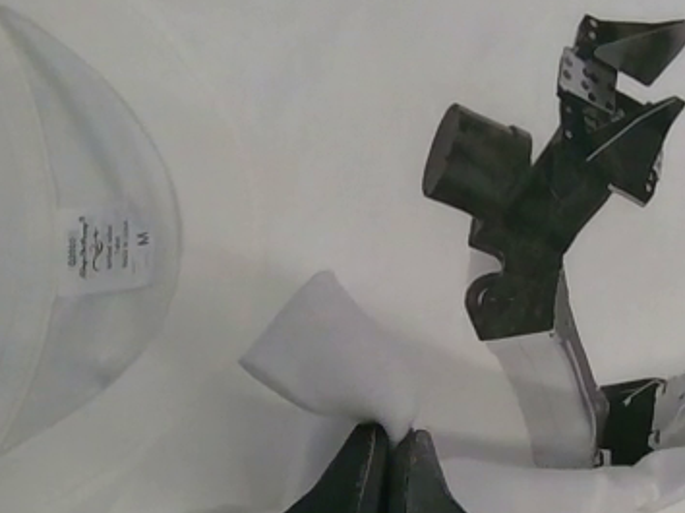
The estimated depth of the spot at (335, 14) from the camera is 10.5 inches.
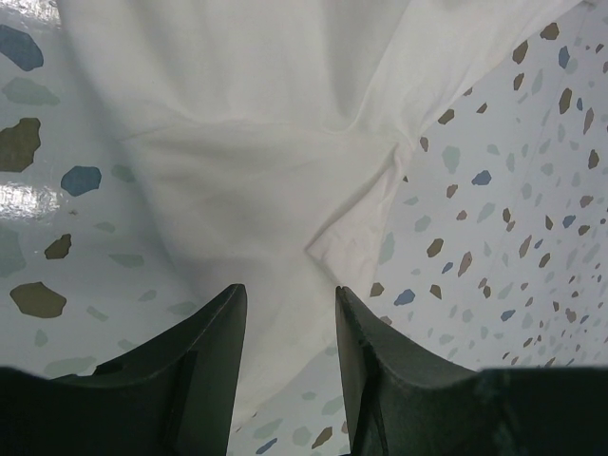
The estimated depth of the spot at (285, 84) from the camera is 7.2 inches.
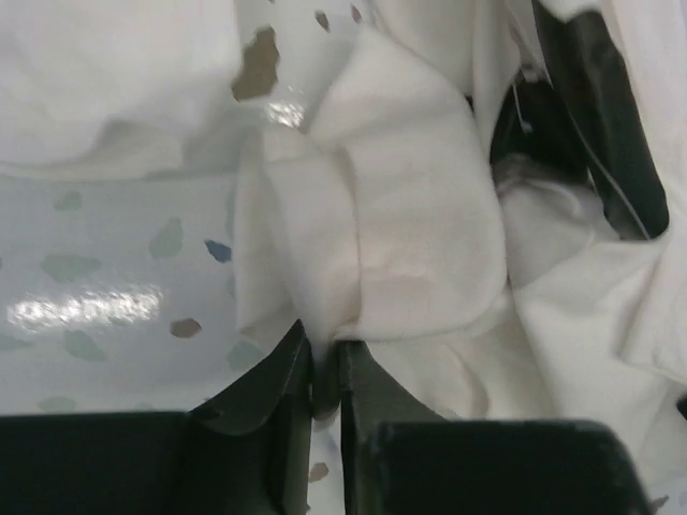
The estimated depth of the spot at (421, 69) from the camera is 5.5 inches.
